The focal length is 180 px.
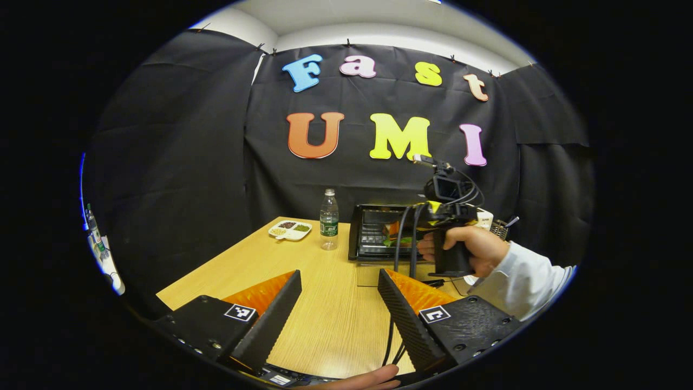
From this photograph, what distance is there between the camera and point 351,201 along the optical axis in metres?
0.885

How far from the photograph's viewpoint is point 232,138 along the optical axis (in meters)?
0.699

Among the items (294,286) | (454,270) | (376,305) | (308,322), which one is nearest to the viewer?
(294,286)

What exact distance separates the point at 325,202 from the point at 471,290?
51.2cm

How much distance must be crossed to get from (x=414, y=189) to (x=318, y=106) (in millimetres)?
724

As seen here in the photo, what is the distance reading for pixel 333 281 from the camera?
38.2 centimetres

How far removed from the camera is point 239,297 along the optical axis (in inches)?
3.18

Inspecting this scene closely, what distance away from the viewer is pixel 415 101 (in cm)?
79.0

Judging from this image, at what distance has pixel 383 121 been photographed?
824mm

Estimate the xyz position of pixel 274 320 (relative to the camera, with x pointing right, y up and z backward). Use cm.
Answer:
(-4.2, -8.4, -7.3)

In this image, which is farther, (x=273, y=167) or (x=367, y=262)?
(x=273, y=167)

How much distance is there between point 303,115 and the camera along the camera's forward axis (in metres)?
0.816

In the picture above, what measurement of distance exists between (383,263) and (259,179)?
78.4cm

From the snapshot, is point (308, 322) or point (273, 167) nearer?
point (308, 322)

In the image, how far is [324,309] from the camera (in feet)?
0.923

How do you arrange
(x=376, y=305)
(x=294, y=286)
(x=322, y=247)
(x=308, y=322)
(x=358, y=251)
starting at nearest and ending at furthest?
(x=294, y=286) < (x=308, y=322) < (x=376, y=305) < (x=358, y=251) < (x=322, y=247)

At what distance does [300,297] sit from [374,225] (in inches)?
16.63

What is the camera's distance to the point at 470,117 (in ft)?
2.386

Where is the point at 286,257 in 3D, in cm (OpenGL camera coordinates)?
(-17.4, -20.1, -47.1)

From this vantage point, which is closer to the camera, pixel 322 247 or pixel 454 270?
pixel 454 270

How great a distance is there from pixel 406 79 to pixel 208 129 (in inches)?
44.18

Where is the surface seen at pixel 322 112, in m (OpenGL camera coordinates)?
(-0.119, 0.521, -0.819)

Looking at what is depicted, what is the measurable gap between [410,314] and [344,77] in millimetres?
1123
